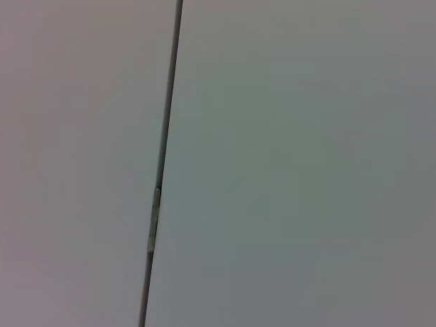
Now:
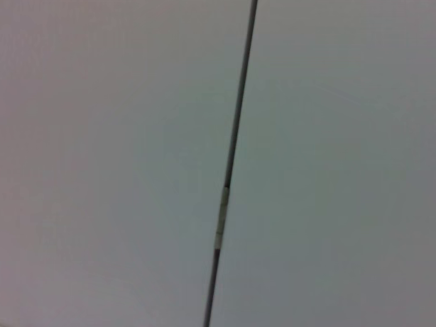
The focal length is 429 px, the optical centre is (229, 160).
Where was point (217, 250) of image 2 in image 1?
[150, 252]
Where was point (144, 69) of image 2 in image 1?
[69, 67]
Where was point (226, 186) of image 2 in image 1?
[158, 187]
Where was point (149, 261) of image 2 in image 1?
[81, 266]
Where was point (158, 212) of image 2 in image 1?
[89, 215]
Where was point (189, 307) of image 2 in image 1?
[123, 312]
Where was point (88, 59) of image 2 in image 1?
[10, 57]
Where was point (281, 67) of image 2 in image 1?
[209, 65]
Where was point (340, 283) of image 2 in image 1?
[272, 281]
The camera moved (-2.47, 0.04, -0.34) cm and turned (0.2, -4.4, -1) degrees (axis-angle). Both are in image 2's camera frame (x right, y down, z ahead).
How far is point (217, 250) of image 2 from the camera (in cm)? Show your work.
Same point in image 1: (150, 252)
Lens distortion: small
With the camera's turn undone = (150, 252) rotated by (-0.2, 4.4, 1) degrees = (182, 251)
Parallax in x = 182 - 217 = -35 px
Pixels from centre = 182 - 229 = -47 px
Depth = (focal length * move right - pixels from centre * move ahead) / parallax = (429 * (-2.47) - (-47) * (-0.34)) / (-35) = (-1059.63 - 15.98) / (-35) = -1075.61 / (-35) = 30.7 cm
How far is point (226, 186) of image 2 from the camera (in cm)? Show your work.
Same point in image 1: (158, 187)
Lens distortion: small
With the camera's turn undone = (158, 187) rotated by (-0.2, 4.4, 1) degrees = (191, 187)
Parallax in x = 191 - 226 = -35 px
Pixels from centre = 191 - 229 = -38 px
Depth = (focal length * move right - pixels from centre * move ahead) / parallax = (429 * (-2.47) - (-38) * (-0.34)) / (-35) = (-1059.63 - 12.92) / (-35) = -1072.55 / (-35) = 30.6 cm
